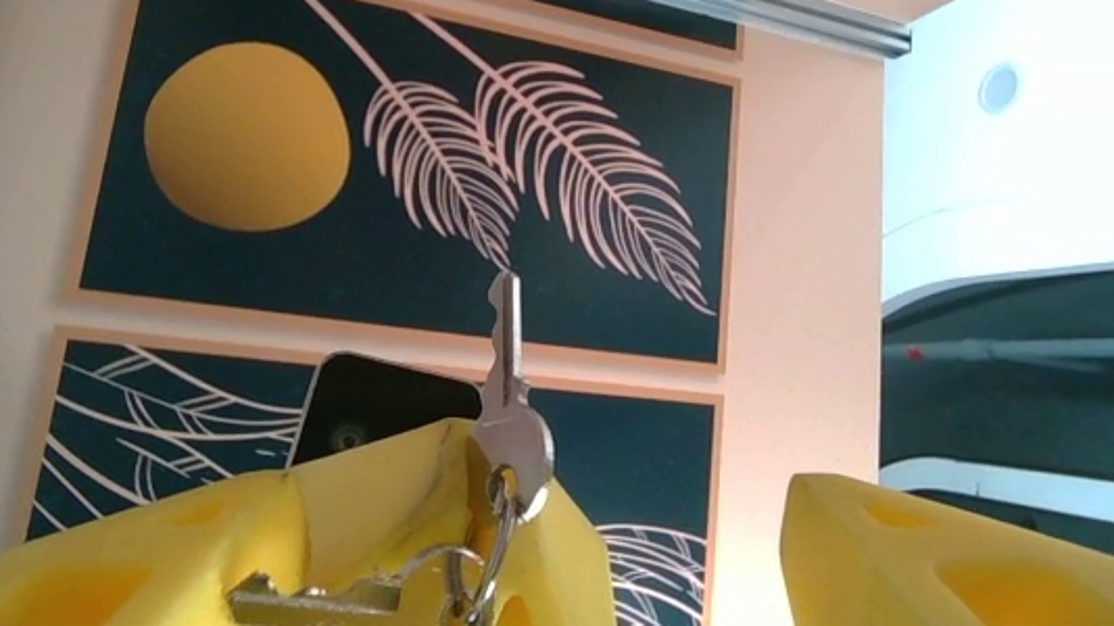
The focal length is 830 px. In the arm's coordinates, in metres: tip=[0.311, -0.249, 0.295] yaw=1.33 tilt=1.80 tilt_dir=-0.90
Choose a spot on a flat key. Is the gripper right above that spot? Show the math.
Flat key: pixel (311, 606)
Where the gripper would land: (529, 509)
Error right in the picture ~ -0.007 m
Error up in the picture ~ 0.010 m (measured parallel to the ground, though from here the point appears below the landing spot)
Picture right, in the arm's axes = (cos(yaw), sin(yaw)) = (cos(1.33), sin(1.33)) = (0.238, 0.971)
Picture up, in the arm's axes = (-sin(yaw), cos(yaw)) = (-0.971, 0.238)
Move = error right * picture right + error up * picture up = -0.007 * (0.238, 0.971) + 0.010 * (-0.971, 0.238) = (-0.011, -0.004) m
Target = tip + move = (0.311, -0.249) + (-0.011, -0.004) = (0.300, -0.253) m
Length of the move = sqrt((-0.011)**2 + (-0.004)**2) = 0.012 m
Lined up (within 0.02 m)? 0.012 < 0.02, so yes
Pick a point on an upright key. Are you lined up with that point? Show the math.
Upright key: pixel (510, 362)
Where the gripper would land: (529, 509)
Error right in the picture ~ -0.004 m
Error up in the picture ~ -0.017 m (measured parallel to the ground, though from here the point appears above the landing spot)
Picture right, in the arm's axes = (cos(yaw), sin(yaw)) = (cos(1.33), sin(1.33)) = (0.238, 0.971)
Picture up, in the arm's axes = (-sin(yaw), cos(yaw)) = (-0.971, 0.238)
Move = error right * picture right + error up * picture up = -0.004 * (0.238, 0.971) + (-0.017) * (-0.971, 0.238) = (0.016, -0.008) m
Target = tip + move = (0.311, -0.249) + (0.016, -0.008) = (0.327, -0.257) m
Length of the move = sqrt(0.016**2 + (-0.008)**2) = 0.018 m
Lined up (within 0.02 m)? 0.018 < 0.02, so yes
